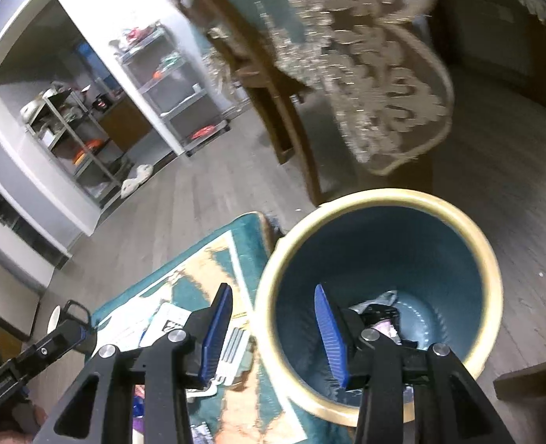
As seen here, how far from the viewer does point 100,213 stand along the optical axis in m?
1.92

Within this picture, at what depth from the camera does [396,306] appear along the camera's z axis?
404mm

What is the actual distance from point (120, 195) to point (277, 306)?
84.02 inches

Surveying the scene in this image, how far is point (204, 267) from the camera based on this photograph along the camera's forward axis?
380 millimetres

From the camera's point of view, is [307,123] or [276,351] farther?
[307,123]

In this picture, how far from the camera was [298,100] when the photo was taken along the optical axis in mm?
1252

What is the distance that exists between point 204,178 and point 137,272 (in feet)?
1.82

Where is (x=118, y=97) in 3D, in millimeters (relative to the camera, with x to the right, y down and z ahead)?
(-2401, -1974, 2814)

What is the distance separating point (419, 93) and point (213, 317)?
0.23 metres

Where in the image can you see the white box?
[166,324]

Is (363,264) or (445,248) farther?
(363,264)

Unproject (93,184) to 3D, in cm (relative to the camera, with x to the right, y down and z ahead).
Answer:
(-186.4, -40.7, 198.1)

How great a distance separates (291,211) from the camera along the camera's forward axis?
72.7cm

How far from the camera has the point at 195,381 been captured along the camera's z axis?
6.2 cm

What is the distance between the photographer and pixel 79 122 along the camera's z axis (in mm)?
1728

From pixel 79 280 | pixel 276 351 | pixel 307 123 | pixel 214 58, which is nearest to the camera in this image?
pixel 276 351

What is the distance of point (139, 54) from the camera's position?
102.7 centimetres

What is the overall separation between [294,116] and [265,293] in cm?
39.1
